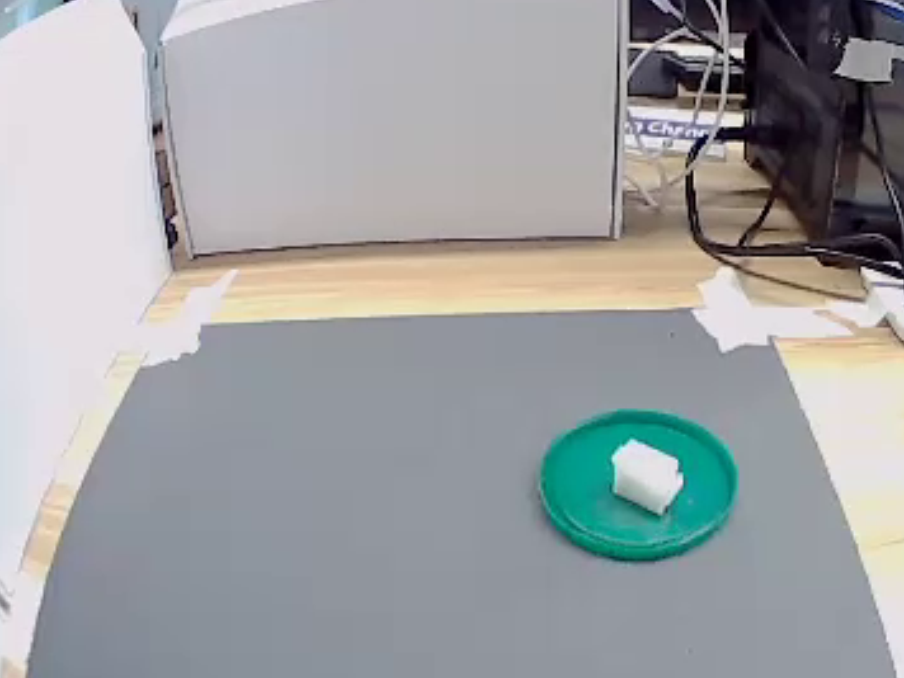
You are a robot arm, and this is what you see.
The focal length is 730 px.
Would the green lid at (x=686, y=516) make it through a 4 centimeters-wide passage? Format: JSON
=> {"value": false}
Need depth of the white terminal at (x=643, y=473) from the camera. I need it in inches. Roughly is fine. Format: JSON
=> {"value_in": 12}
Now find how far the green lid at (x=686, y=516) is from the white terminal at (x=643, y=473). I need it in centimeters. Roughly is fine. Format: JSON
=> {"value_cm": 3}
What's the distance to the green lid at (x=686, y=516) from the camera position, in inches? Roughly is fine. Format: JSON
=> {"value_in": 12}
